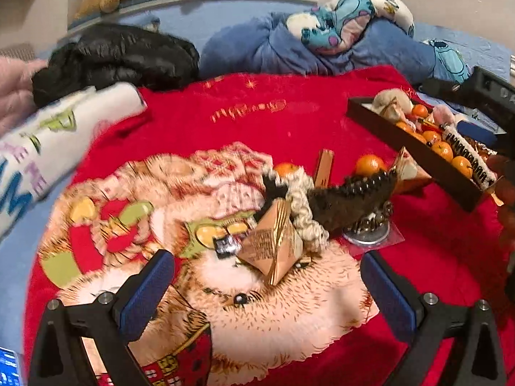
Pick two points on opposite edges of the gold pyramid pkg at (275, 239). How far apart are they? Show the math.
Physical size ~ 3.7 cm
Opposite edges: (257, 224), (298, 259)
Size in pixels = sqrt((298 - 257)**2 + (259 - 224)**2) = 54 px
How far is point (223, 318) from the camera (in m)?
0.13
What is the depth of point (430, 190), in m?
0.23
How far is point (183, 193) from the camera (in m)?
0.23
